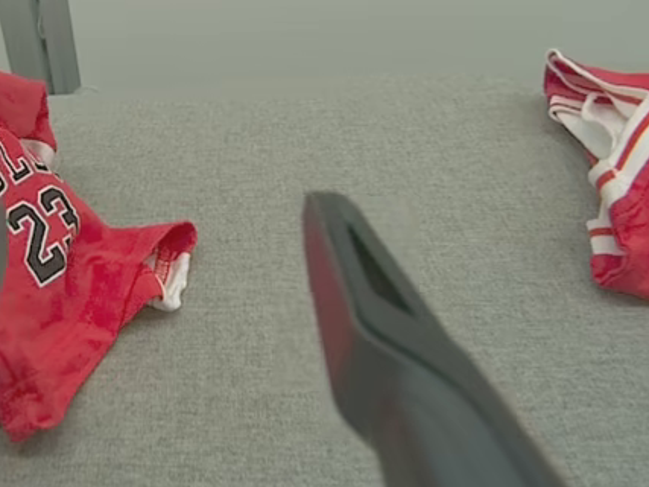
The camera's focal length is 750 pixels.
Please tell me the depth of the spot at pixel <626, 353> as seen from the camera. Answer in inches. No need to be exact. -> I'd say 12 inches.
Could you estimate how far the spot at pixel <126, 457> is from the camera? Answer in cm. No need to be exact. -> 25 centimetres from the camera.
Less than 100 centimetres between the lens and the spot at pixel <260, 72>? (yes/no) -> Yes
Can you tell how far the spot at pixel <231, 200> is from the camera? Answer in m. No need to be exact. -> It's about 0.36 metres away.
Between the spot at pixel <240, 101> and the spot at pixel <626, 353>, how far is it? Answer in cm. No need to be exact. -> Around 26 centimetres.
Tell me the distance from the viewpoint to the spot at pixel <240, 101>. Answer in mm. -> Estimated at 466 millimetres.
